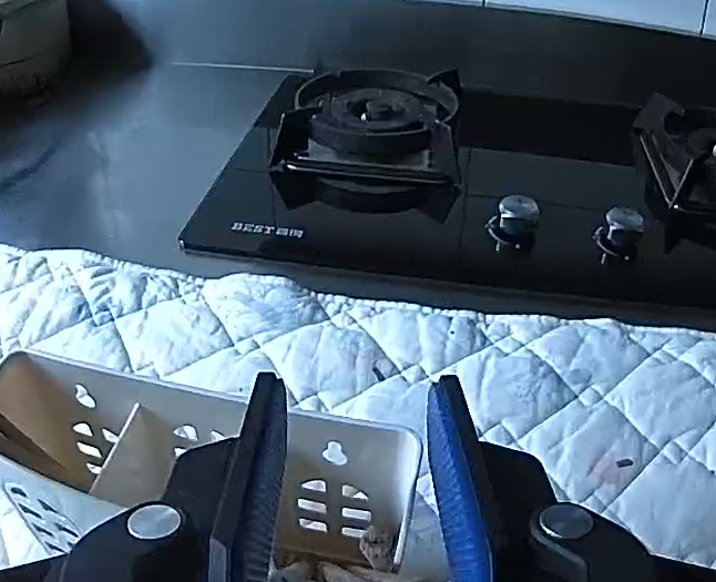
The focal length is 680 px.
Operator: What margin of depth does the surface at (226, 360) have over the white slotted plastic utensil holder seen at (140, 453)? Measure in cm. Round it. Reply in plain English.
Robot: The surface at (226, 360) sits 20 centimeters further back.
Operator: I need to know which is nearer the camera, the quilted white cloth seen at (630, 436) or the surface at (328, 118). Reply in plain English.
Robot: the quilted white cloth seen at (630, 436)
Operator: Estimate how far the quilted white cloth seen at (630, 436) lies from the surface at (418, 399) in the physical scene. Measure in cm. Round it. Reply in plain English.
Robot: They're about 15 centimeters apart.
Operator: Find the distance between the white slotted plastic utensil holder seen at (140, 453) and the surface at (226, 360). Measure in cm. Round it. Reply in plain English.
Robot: Estimated: 20 centimeters.
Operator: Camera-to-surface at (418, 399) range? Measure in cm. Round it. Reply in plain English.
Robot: Its depth is about 47 centimeters.
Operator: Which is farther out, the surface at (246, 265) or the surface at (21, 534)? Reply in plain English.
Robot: The surface at (246, 265).
